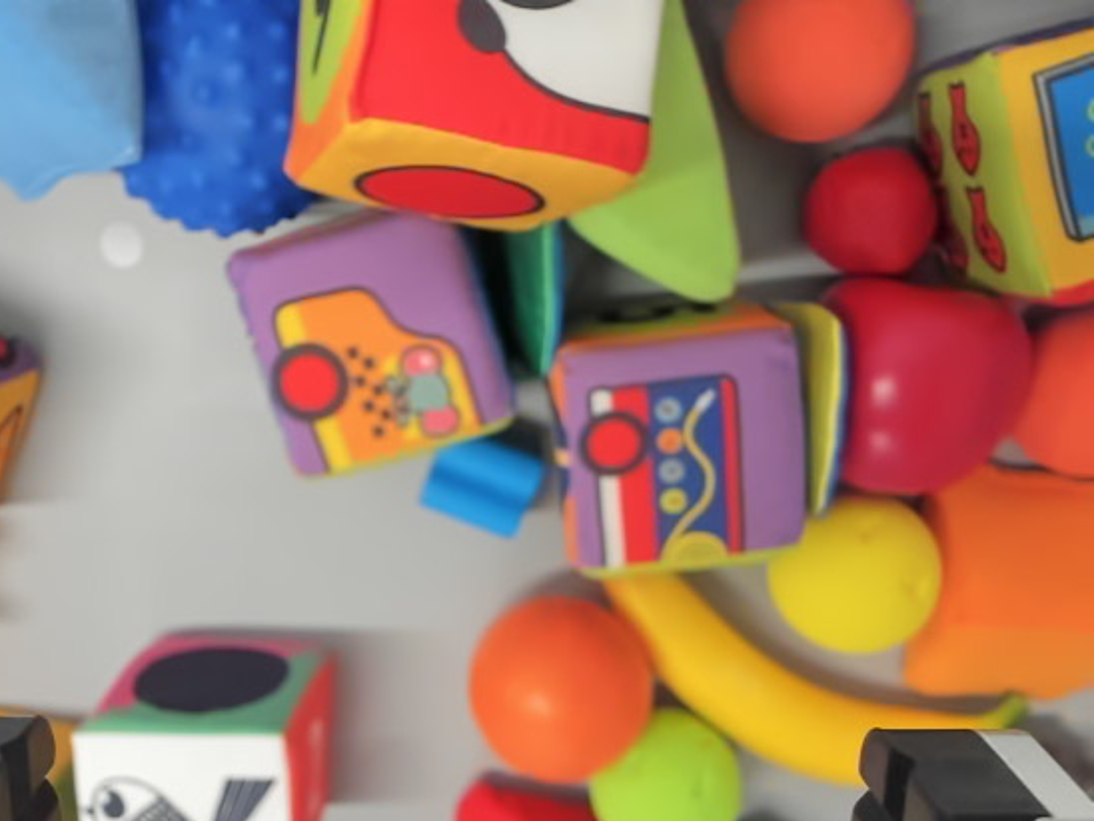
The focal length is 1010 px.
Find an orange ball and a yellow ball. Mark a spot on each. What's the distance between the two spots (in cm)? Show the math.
Orange ball: pixel (559, 686), depth ≈ 37.4 cm
Yellow ball: pixel (855, 576), depth ≈ 37.1 cm
Offset in the image plane ≈ 11.5 cm
Depth offset = 37.4 − 37.1 = 0.3 cm
Total distance = √(offset in the image plane² + depth offset²) = √(11.5² + 0.3²) = 11.5 cm
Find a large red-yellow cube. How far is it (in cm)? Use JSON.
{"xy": [476, 100], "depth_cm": 23.5}
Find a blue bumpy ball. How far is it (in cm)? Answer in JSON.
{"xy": [216, 100], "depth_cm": 30.6}
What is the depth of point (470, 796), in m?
0.450
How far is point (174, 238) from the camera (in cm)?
39.8
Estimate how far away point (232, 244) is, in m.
0.398
